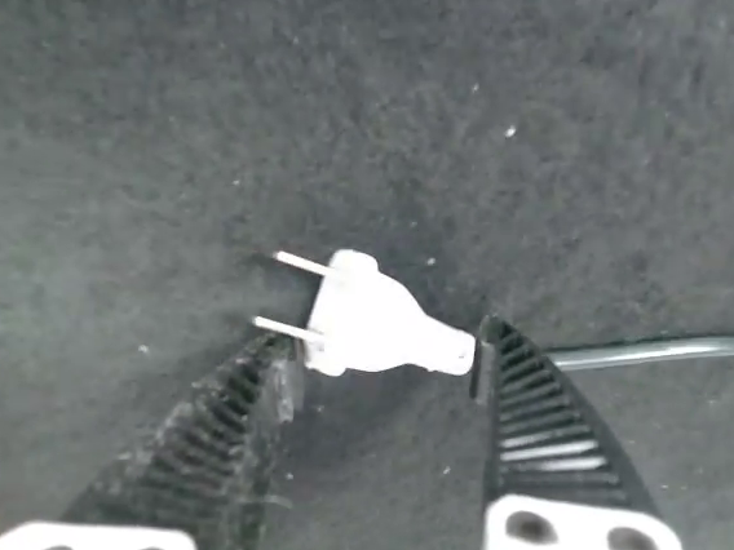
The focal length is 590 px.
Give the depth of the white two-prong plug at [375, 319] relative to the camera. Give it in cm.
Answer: about 11.9cm
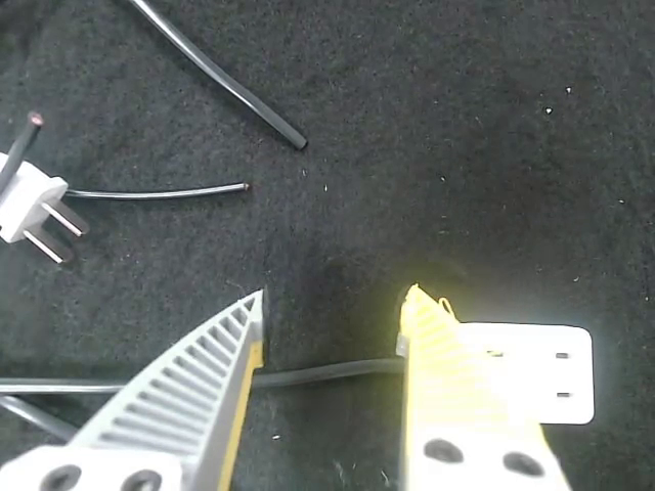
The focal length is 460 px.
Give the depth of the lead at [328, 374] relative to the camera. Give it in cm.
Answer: about 15.8cm
